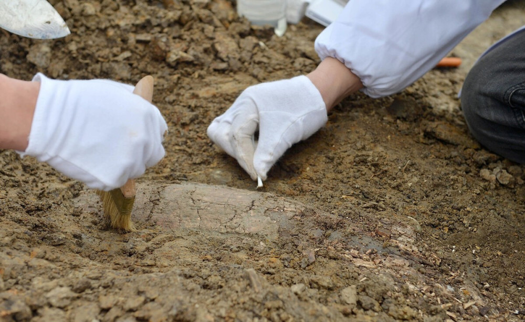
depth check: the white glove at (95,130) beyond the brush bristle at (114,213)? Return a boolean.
False
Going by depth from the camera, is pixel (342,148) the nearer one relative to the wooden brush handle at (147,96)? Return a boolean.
False
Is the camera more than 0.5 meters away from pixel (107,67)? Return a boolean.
True
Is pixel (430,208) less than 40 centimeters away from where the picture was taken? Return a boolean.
False
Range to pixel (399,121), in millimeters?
869 millimeters.
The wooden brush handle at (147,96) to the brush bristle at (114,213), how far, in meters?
0.130 meters.
